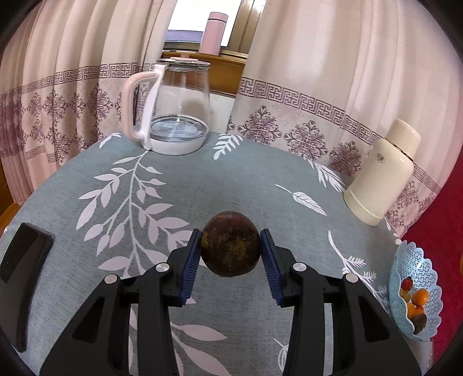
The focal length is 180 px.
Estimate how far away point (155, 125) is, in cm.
31.5
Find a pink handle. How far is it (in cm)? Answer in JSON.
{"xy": [129, 103], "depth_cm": 23.6}
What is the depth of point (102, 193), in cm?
20.7
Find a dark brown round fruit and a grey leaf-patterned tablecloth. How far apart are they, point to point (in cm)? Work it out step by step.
Dark brown round fruit: pixel (230, 244), depth ≈ 10.4 cm
Grey leaf-patterned tablecloth: pixel (202, 185), depth ≈ 28.1 cm
Difference in the image plane ≈ 6.0 cm
Depth difference = 28.1 - 10.4 = 17.7 cm
Straight-line distance = sqrt(difference in the image plane^2 + depth difference^2) = sqrt(6.0^2 + 17.7^2) = 18.7 cm
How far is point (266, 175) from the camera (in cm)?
35.1
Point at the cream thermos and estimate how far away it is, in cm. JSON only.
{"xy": [381, 173], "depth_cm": 27.2}
